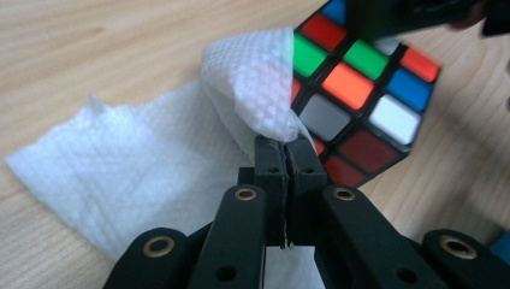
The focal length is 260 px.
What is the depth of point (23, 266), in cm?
8.8
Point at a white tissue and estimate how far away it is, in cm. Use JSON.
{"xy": [130, 169], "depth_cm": 11.0}
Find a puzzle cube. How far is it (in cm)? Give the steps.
Pixel: (363, 82)
Opposite edges: (293, 63), (414, 140)
Span in pixels = √((414 − 293)² + (140 − 63)²) = 143 px
True span ≈ 4.5 cm
Depth = focal length × true span / span in pixels = 260 × 4.5 / 143 = 8.2 cm
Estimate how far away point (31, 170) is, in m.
0.101
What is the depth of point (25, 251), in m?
0.090
